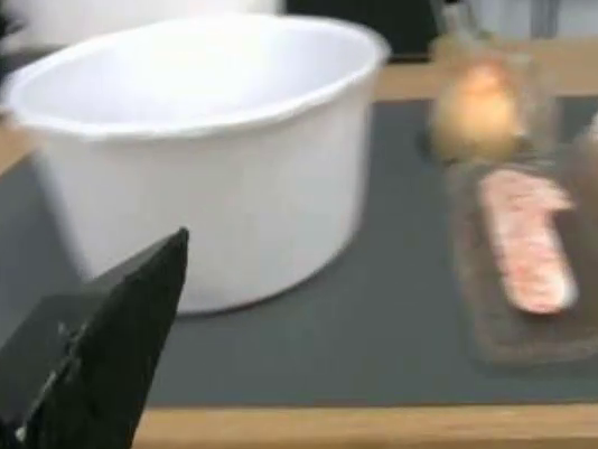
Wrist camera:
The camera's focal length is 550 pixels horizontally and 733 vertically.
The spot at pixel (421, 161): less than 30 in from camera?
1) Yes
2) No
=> 1
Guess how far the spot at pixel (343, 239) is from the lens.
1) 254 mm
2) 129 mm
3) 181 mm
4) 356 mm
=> 4
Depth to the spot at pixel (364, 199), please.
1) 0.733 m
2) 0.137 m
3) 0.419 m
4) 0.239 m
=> 3
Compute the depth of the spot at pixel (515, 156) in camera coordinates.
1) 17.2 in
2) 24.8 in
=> 1
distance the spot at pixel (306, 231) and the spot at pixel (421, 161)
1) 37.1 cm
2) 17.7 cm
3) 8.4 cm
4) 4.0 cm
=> 2
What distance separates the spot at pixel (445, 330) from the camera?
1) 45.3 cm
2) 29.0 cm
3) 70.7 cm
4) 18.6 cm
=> 2
